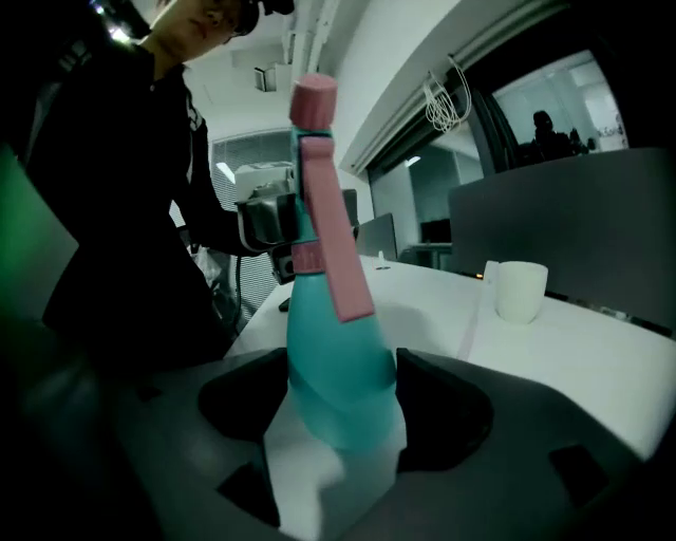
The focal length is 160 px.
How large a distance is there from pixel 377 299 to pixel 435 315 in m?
0.142

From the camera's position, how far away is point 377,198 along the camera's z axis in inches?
66.16

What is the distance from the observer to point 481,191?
0.276m

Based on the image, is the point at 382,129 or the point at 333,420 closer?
the point at 333,420

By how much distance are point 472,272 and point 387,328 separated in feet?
1.024

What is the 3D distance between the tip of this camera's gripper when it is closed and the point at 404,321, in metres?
0.188

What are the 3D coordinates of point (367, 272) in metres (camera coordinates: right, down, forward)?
(0.121, 0.005, 0.692)

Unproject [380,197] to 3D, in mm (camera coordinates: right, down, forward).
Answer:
(453, -809, 1630)

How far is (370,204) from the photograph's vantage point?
1.773m

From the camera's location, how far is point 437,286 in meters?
0.372

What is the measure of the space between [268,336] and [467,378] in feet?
0.969

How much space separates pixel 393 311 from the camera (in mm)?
297

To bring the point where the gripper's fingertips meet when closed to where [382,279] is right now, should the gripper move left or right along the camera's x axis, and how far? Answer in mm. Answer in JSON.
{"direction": "right", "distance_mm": 156}

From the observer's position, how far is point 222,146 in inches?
50.91

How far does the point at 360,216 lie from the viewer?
1777mm

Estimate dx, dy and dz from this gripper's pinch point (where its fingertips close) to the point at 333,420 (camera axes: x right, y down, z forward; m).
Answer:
(0.004, 0.021, -0.044)

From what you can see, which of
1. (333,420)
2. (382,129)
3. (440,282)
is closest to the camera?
(333,420)

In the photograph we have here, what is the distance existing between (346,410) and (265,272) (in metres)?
1.667

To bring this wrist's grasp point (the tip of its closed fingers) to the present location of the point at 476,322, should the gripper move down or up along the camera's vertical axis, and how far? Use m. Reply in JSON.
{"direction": "down", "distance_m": 0.026}

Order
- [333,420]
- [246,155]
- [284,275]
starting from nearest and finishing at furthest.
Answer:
1. [333,420]
2. [284,275]
3. [246,155]

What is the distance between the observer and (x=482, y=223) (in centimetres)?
29.7

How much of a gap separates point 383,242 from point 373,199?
114.3 cm

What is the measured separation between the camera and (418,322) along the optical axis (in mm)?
238

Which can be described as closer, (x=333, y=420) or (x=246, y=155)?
(x=333, y=420)

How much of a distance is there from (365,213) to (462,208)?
4.998ft

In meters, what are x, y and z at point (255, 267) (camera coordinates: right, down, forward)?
(-0.854, -0.032, 1.513)

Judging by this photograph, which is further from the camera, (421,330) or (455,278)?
(455,278)
